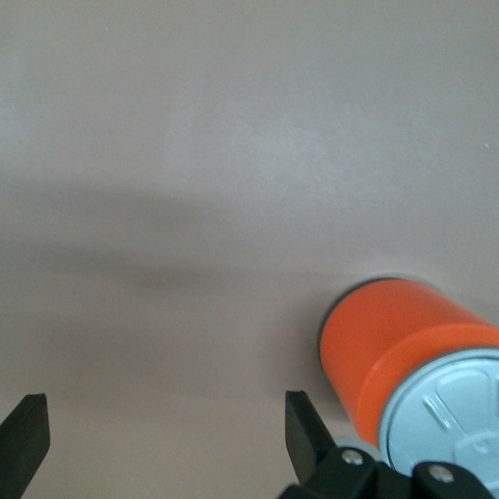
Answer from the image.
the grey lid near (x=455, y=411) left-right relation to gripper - right
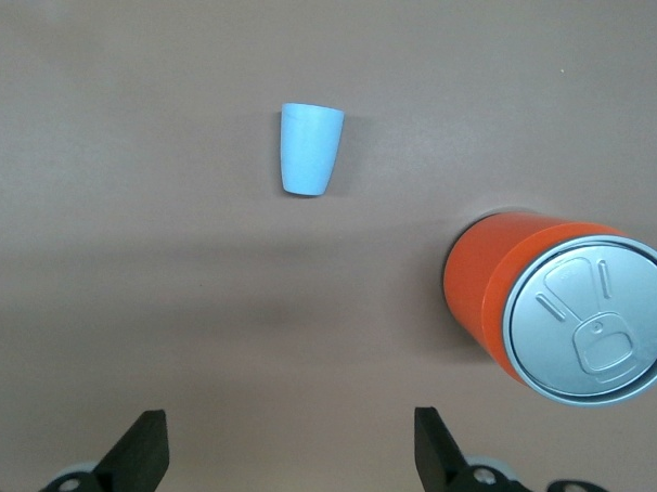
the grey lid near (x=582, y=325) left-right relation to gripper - right
